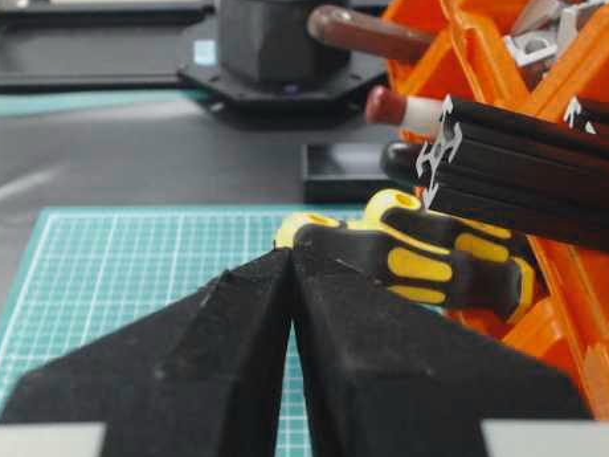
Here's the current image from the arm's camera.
Measure the spot at pixel [282, 159] to the spot at pixel [282, 452], straight line. Answer in inches. Just the number. 11.9
Estimate the extra distance from the camera to the spot at pixel [282, 452] compared with the spot at pixel [577, 85]. Answer in inches. Just the number. 8.5
How far back from the lens is the spot at pixel [397, 74], in inches? Just the number. 21.5
In this picture, how far from the camera is the spot at pixel [135, 190], in inches? Just the number. 25.9
